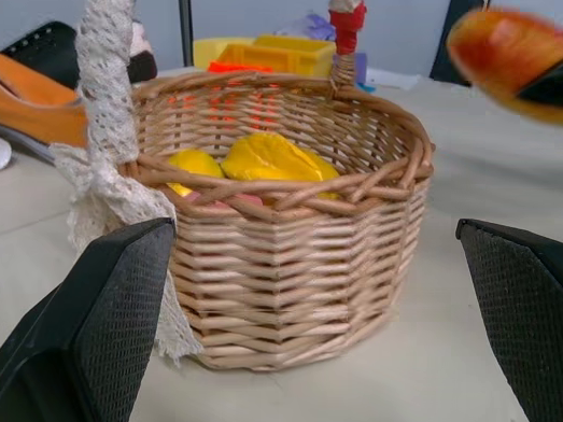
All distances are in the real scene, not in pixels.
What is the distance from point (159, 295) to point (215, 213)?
0.247 feet

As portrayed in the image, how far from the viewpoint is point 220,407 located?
0.635 ft

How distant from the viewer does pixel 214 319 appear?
0.627 feet

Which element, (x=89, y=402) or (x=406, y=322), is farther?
(x=406, y=322)

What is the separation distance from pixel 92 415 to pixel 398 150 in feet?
0.805

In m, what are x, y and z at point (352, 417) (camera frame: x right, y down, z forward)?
(0.032, 0.092, 0.190)

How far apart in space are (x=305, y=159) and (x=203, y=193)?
134 millimetres

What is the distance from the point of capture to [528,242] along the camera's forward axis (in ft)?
0.252

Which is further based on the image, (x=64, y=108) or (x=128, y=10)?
(x=64, y=108)

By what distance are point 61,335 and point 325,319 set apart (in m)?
0.157

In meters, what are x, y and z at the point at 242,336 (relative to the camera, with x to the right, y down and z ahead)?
(-0.018, 0.058, 0.195)

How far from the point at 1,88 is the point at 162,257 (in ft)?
1.216

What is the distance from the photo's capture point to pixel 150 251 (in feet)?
0.283

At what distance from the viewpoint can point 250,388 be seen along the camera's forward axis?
20.3 centimetres

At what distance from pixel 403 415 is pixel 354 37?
232 millimetres

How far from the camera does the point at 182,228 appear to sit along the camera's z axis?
17.1cm

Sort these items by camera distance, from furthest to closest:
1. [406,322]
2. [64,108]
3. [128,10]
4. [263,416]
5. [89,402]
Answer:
[64,108], [406,322], [263,416], [128,10], [89,402]

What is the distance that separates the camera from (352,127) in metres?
0.313

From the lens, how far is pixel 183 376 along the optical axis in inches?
8.18

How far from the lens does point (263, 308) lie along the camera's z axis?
19.2 cm

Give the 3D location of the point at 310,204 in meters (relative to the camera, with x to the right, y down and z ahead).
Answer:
(0.012, -0.003, 0.171)

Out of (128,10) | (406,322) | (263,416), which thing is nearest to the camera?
(128,10)
